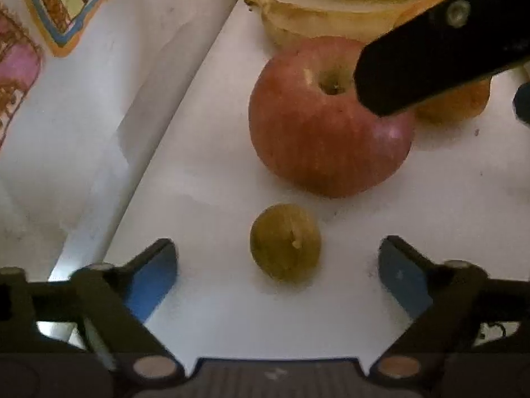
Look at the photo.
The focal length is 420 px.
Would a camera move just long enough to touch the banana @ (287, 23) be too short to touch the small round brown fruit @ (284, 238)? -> No.
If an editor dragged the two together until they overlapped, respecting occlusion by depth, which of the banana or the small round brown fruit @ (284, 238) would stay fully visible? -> The small round brown fruit.
